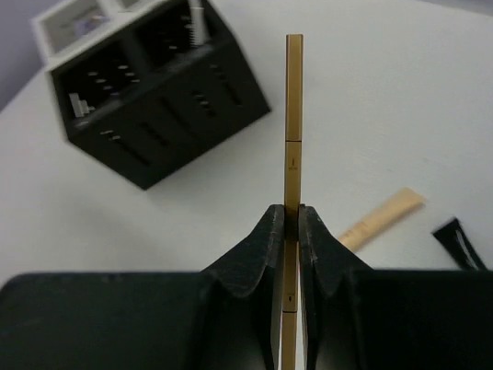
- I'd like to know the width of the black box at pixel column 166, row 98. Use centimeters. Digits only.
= 18.2
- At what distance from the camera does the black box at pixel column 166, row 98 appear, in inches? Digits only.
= 14.0
